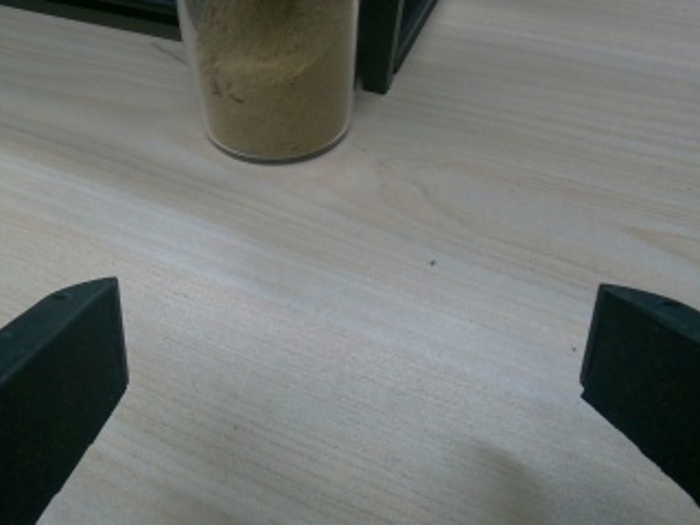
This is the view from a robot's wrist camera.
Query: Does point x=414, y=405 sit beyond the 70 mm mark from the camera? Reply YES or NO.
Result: YES.
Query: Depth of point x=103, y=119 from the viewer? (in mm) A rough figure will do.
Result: 194 mm.
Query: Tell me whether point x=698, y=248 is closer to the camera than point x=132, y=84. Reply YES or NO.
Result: YES.
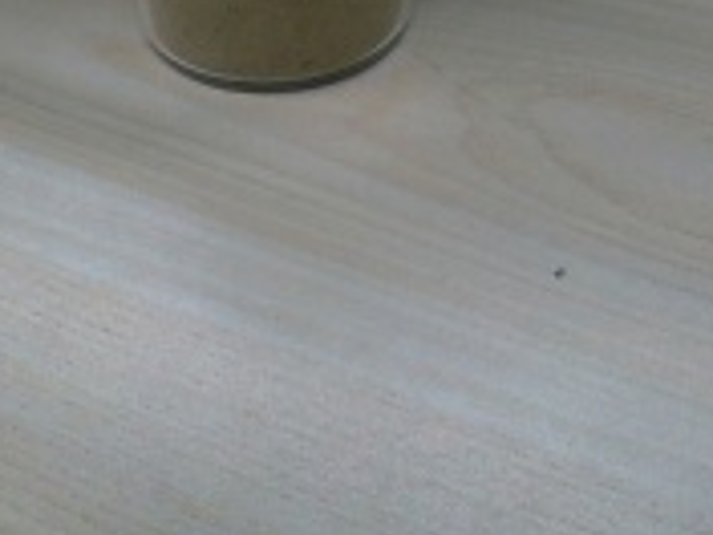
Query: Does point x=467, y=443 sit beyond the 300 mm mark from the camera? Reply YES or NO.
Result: NO.
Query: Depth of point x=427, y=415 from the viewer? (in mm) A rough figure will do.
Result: 137 mm.
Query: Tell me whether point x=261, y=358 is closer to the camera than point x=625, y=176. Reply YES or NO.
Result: YES.
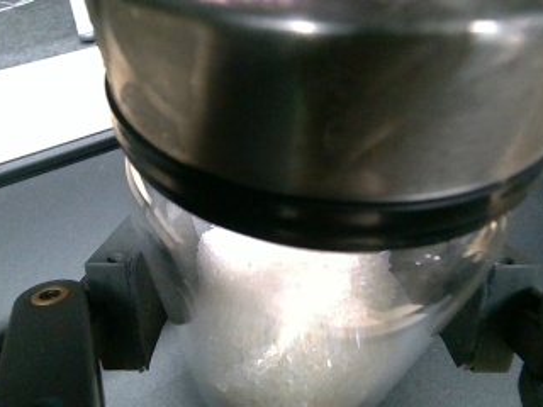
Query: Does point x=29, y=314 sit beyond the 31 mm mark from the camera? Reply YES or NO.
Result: YES.
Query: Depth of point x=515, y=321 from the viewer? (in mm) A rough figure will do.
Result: 76 mm.
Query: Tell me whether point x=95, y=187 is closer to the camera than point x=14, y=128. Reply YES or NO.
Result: YES.
